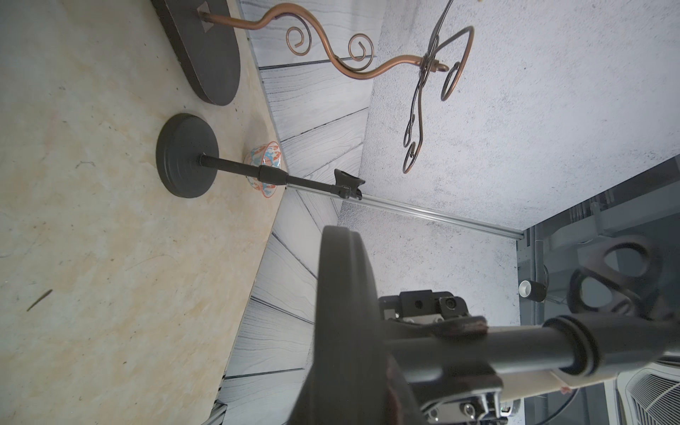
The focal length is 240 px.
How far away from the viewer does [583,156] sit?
59.7cm

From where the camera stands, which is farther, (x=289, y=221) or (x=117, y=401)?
(x=289, y=221)

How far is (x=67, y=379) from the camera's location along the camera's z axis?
256 mm

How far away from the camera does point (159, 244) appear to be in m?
0.343

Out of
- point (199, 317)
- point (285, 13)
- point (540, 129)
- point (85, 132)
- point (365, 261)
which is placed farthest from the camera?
point (540, 129)

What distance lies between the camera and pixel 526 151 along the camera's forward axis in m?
0.614

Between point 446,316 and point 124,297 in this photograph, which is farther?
point 124,297

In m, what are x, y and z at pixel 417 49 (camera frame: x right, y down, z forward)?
(0.133, -0.314, 0.453)

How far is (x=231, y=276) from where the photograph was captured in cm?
58.5

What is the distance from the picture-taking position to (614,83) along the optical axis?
44.5 centimetres

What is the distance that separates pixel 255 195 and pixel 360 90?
1.168 ft

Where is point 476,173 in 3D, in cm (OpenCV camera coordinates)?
(38.9, -14.7, 71.9)

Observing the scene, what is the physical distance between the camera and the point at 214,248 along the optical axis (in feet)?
1.594

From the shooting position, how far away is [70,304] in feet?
0.804

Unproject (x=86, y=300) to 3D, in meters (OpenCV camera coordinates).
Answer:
(-0.286, 0.076, 0.259)

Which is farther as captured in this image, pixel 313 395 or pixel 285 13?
pixel 285 13

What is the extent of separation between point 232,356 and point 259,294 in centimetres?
18.5

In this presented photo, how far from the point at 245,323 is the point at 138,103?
66.9cm

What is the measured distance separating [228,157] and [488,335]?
1.615 feet

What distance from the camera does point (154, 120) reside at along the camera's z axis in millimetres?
295

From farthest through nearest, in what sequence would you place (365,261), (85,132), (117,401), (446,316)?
1. (117,401)
2. (85,132)
3. (446,316)
4. (365,261)

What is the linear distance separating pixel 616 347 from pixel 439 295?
99 mm

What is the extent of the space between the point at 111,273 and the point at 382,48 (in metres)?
0.543
